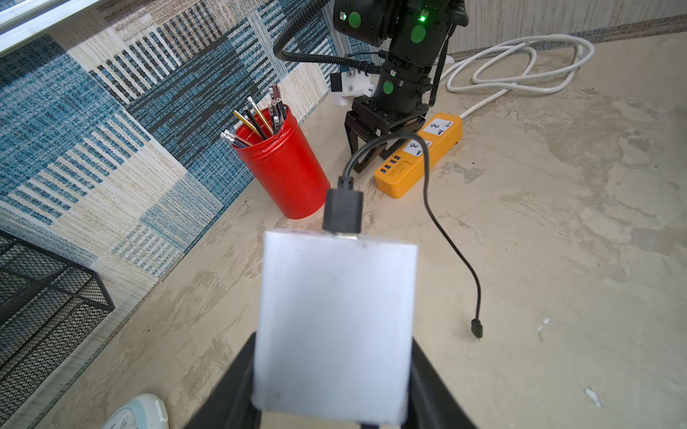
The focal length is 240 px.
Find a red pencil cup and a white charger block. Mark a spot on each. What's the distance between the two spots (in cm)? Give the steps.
Red pencil cup: at (280, 159), depth ≈ 35.2 cm
White charger block: at (337, 294), depth ≈ 6.7 cm
Gap across the image ≈ 11.8 cm
Depth gap = 35.2 - 6.7 = 28.5 cm
Straight-line distance = √(gap across the image² + depth gap²) = √(11.8² + 28.5²) = 30.8 cm
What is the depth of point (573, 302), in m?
0.215
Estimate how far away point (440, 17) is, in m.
0.241
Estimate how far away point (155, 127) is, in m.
0.463
